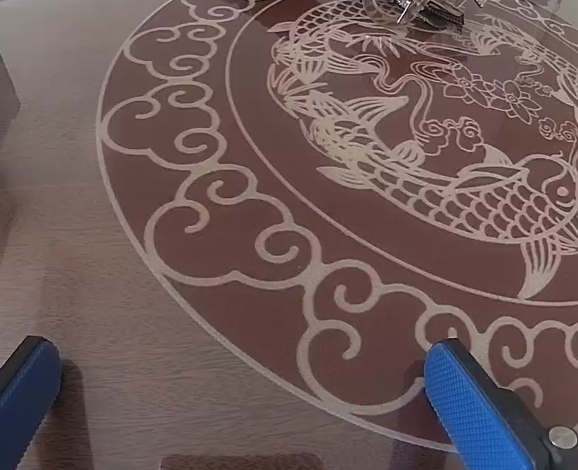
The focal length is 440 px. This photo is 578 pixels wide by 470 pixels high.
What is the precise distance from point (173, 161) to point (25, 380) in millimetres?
93

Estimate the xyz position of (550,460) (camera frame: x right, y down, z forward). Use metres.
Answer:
(0.050, 0.042, 0.064)

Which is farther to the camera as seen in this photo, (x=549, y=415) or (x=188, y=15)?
(x=188, y=15)

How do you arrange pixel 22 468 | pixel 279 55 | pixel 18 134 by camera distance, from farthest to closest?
pixel 279 55, pixel 18 134, pixel 22 468

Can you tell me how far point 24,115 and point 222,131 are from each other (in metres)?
0.091

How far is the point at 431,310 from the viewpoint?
12.8 centimetres

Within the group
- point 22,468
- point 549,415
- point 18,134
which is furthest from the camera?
point 18,134

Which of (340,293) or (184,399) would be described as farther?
(340,293)

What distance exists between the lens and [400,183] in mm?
155

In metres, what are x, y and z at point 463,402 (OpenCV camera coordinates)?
(0.042, 0.039, 0.092)

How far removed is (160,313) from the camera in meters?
0.120

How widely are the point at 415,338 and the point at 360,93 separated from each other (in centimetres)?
10.9

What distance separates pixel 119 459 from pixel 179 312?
0.045m

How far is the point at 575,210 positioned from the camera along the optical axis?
0.158 m

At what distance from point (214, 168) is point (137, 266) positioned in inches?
1.79

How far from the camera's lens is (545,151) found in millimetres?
176

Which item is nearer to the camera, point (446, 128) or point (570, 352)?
point (570, 352)

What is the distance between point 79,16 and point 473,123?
0.218m

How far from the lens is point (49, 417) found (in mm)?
99

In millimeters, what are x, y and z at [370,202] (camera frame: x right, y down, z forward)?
(28, -11, 149)

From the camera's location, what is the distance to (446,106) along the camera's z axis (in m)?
0.184

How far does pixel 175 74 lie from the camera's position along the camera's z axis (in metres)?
0.180

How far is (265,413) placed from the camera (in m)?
0.108
